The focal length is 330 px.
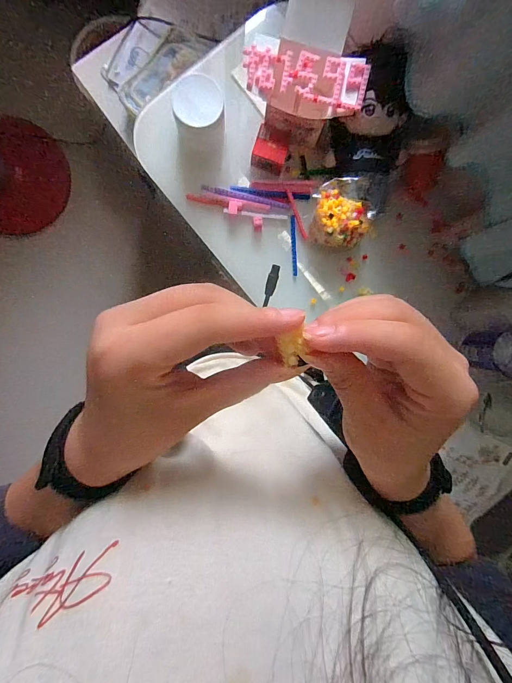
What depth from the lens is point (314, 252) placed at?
57.6cm

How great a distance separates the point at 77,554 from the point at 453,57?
0.614 m

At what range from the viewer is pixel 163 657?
0.136 m

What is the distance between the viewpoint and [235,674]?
0.450 ft

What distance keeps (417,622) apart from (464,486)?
0.499m

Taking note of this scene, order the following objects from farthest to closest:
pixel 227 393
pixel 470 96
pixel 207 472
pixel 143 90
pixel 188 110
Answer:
pixel 143 90
pixel 188 110
pixel 470 96
pixel 207 472
pixel 227 393

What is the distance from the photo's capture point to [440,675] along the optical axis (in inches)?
6.00

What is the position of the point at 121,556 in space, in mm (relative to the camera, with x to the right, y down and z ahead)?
(-65, 104, 161)

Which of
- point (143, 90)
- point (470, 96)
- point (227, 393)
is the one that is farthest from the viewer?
point (143, 90)

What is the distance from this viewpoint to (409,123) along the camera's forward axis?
0.489 meters

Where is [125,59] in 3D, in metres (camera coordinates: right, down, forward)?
(-0.267, -0.577, 0.681)

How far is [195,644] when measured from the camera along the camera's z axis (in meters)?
0.141

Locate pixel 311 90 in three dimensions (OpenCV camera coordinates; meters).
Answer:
(0.078, -0.352, 0.468)

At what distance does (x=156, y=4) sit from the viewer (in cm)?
70.0

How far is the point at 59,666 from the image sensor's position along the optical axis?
5.20 inches

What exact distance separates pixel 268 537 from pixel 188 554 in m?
0.044

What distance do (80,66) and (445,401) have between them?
0.918 meters

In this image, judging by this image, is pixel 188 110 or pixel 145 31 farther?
pixel 145 31

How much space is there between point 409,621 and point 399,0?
0.614 m

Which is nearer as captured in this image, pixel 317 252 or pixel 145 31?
pixel 317 252

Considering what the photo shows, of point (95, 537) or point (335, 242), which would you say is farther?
point (335, 242)

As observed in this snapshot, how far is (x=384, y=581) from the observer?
177mm

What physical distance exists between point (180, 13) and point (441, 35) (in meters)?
0.595
